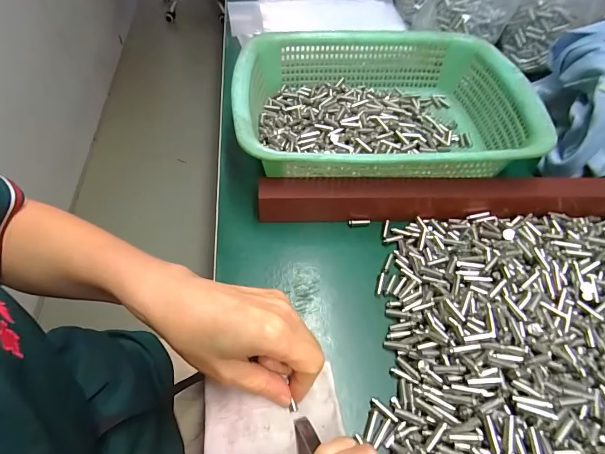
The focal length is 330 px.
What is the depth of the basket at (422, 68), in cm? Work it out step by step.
Edges: (231, 106), (545, 106)
Actual size ≈ 34.7 cm
Apparent size = 545 − 231 = 314 px
Distance = focal length × actual size ÷ apparent size = 330 × 34.7 ÷ 314 = 36.5 cm
